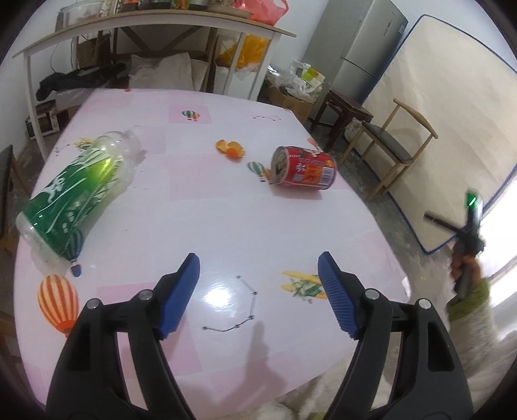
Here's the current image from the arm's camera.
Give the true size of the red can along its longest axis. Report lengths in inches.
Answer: 4.1 in.
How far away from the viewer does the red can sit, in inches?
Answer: 10.7 in.
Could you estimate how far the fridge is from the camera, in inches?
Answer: 50.5 in.
